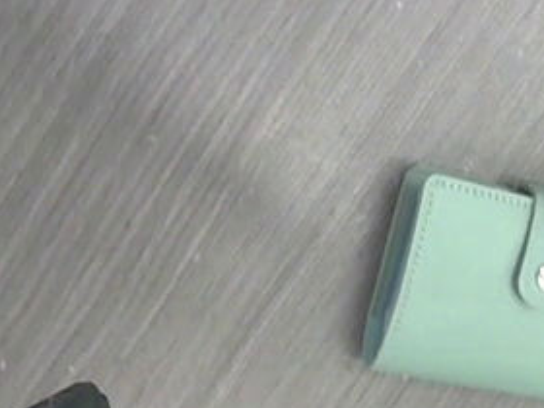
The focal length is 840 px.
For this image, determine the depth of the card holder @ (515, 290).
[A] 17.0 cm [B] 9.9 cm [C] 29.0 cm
C
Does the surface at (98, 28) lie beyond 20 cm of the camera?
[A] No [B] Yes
B
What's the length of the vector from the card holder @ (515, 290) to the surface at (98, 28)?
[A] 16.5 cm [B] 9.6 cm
A
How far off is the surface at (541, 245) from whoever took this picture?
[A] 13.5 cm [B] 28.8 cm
B
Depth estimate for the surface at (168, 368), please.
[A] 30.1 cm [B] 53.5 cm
A
